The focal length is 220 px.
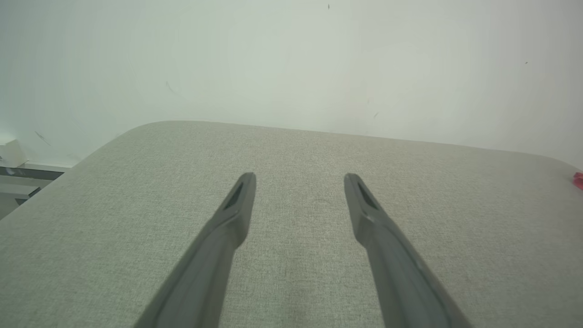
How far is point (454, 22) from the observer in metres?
0.53

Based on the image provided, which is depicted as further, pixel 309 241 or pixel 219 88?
pixel 219 88

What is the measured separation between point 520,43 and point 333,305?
2.679 ft

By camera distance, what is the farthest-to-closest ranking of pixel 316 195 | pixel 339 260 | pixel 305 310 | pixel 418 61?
pixel 418 61 > pixel 316 195 > pixel 339 260 > pixel 305 310

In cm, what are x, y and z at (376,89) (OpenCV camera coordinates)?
(23.3, -23.3, 61.7)

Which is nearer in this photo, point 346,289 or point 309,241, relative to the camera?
point 346,289

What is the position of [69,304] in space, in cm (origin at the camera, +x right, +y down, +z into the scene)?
(-17.6, 10.4, 16.1)

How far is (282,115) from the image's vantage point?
653mm

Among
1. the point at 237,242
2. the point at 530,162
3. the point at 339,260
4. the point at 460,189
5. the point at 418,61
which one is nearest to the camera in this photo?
the point at 237,242

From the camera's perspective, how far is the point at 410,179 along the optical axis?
1.071 ft

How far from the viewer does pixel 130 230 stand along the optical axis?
0.22m

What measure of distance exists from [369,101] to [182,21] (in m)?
0.53

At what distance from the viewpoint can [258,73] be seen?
1.935 feet

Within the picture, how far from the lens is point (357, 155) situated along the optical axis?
379 mm

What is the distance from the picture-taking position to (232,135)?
1.354ft

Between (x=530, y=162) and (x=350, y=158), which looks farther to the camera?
(x=530, y=162)

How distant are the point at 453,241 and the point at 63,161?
3.530ft

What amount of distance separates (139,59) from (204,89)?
0.18 metres

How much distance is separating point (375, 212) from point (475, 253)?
23.3 cm

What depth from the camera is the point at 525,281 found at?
0.21 meters

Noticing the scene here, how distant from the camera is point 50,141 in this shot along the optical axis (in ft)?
2.22

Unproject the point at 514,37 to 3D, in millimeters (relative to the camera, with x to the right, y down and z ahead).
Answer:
(578, -354, 543)

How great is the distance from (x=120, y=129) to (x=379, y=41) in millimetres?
781
